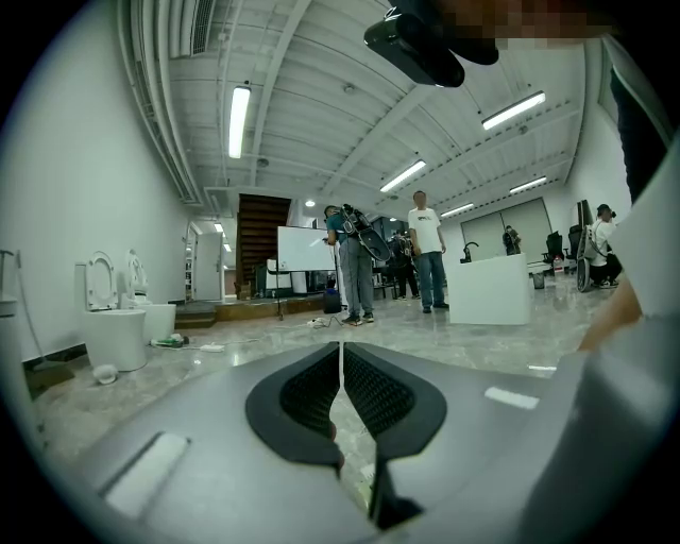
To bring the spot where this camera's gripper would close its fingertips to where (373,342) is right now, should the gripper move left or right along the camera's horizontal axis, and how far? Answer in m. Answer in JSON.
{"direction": "right", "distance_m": 0.243}

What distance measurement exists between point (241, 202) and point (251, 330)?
3059 millimetres

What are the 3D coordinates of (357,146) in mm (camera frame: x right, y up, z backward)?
(265, 2125, -2408)

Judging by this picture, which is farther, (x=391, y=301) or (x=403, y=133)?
(x=391, y=301)

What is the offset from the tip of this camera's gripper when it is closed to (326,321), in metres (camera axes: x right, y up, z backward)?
(-0.225, -0.702, -2.016)

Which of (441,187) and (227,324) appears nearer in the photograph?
(227,324)

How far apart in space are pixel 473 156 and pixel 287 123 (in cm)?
345.2

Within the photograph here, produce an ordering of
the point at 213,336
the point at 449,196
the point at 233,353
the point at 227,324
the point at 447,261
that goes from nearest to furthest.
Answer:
the point at 233,353, the point at 213,336, the point at 227,324, the point at 449,196, the point at 447,261

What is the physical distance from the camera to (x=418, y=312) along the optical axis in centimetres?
203.8

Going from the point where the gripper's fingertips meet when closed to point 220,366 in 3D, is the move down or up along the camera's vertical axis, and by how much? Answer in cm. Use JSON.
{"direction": "down", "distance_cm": 61.8}

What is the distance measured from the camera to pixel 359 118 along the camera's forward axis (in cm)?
186.3

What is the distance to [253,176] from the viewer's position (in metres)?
2.620

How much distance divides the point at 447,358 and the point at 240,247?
16.546 ft

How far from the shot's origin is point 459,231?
517.8cm

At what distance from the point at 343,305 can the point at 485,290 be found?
2.340 m

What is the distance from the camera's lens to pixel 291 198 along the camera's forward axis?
3534 mm

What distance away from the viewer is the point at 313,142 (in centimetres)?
226.4

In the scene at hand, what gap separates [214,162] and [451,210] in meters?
6.442

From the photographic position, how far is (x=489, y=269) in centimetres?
106.7

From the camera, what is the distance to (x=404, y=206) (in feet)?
16.444

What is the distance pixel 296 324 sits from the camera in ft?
6.763

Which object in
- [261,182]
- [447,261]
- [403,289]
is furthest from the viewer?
[447,261]

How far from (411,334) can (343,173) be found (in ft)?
9.874

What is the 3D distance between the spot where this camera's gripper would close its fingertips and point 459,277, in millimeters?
1620

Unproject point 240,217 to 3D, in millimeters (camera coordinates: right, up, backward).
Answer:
(-2578, 1256, -3552)

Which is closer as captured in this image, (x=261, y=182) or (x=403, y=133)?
(x=403, y=133)

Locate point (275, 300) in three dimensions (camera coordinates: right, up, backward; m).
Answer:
(-1.376, -0.691, -3.112)
